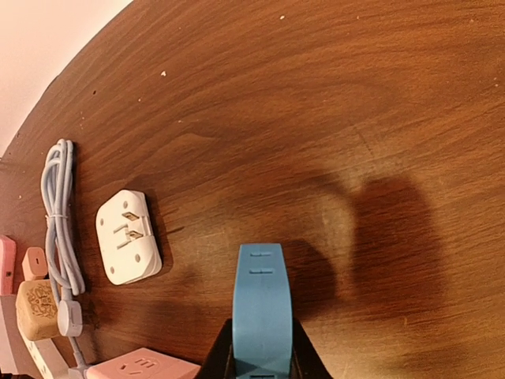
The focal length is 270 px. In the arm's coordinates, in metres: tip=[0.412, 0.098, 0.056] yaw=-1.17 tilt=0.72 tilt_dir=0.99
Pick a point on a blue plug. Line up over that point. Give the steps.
Blue plug: pixel (263, 292)
Spot straight below the gripper: (299, 303)
Offset right in the image ~ 0.010 m (measured in the arm's xy plane; from this camera angle, the point appears left of the landing spot)
Offset up in the image ~ 0.021 m
Image right, in the arm's axes = (cos(yaw), sin(yaw)) = (cos(-1.17), sin(-1.17)) = (0.390, -0.921)
Image up, in the arm's axes = (-sin(yaw), cos(yaw)) = (0.921, 0.390)
Move = offset right * image right + offset up * image up = 0.010 * (0.390, -0.921) + 0.021 * (0.921, 0.390) = (0.023, -0.001) m
Target = tip + move = (0.412, 0.098) + (0.023, -0.001) = (0.435, 0.097) m
Distance to move = sqrt(0.023**2 + (-0.001)**2) = 0.023 m
Lined up to begin with (within 0.02 m)? 0.023 >= 0.02, so no
